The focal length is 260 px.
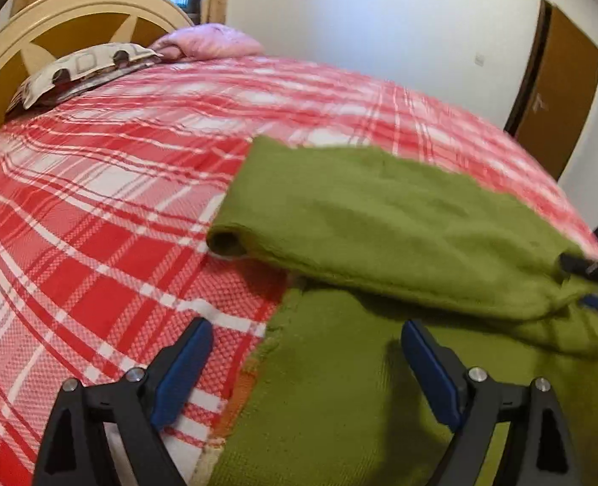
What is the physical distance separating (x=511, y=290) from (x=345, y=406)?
13.4 cm

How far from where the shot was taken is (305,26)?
153.9 centimetres

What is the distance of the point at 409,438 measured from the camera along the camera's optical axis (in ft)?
0.252

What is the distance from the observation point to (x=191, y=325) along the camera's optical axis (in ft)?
0.310

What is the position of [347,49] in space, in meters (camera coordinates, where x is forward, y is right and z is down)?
(1.609, 0.368, -1.535)

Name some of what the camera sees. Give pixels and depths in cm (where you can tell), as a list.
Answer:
- folded sleeve (377, 237): 13.3 cm
- brown door (563, 88)
- pink pillow (211, 43): 86.5 cm
- red plaid bedspread (80, 215)
- patterned pillow (80, 71)

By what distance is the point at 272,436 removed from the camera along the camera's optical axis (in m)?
0.074

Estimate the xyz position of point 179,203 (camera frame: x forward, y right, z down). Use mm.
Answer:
(176, -89, -30)

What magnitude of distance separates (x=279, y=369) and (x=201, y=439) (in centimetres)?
4.3

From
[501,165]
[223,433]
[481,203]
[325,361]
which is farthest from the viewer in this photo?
[501,165]

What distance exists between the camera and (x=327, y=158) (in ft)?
0.680

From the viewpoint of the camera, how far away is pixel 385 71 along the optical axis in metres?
1.654

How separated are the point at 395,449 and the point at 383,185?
0.169 meters

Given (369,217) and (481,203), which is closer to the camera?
(369,217)

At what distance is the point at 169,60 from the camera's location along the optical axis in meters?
0.819

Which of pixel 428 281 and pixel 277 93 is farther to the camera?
pixel 277 93

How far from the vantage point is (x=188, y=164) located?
221 millimetres
